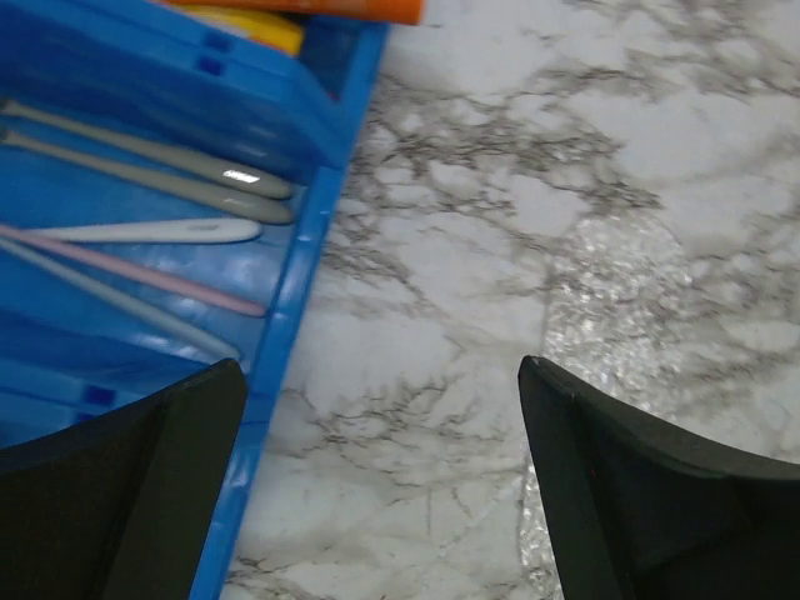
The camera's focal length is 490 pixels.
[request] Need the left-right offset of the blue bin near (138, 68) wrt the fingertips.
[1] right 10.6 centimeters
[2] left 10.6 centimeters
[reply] 2
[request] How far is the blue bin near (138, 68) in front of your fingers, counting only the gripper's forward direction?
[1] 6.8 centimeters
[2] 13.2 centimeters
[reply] 2
